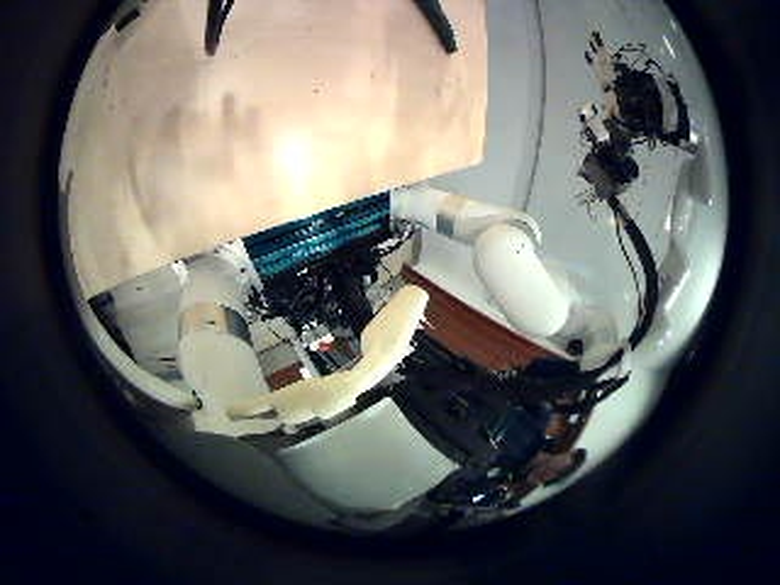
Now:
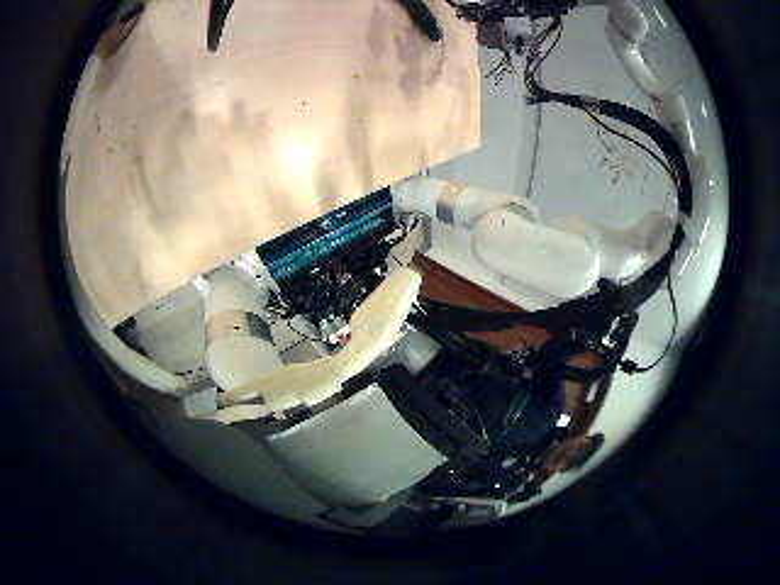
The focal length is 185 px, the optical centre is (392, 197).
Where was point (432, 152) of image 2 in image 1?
[435, 163]
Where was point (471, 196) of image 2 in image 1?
[473, 209]
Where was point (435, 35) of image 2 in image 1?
[451, 46]
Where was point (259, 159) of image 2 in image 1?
[260, 146]
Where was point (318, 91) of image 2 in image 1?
[330, 85]
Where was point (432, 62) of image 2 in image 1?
[445, 73]
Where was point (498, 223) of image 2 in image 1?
[498, 239]
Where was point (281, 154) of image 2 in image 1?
[284, 144]
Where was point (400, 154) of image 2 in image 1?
[404, 161]
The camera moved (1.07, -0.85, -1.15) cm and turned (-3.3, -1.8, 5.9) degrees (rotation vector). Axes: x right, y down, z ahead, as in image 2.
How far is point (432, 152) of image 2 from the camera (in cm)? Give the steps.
In image 1: (435, 163)
Lens distortion: small
Corrected for the turn = (435, 163) rotated by (3.3, 1.8, -5.9) degrees = (437, 147)
Disparity in x = 437 − 432 = 5 px, too small to triangulate
Depth ≈ 46.9 cm
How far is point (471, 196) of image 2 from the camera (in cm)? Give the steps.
In image 1: (473, 209)
Lens distortion: small
Corrected for the turn = (473, 209) rotated by (3.3, 1.8, -5.9) degrees = (480, 190)
Disparity in x = 480 − 471 = 9 px, too small to triangulate
Depth ≈ 35.6 cm
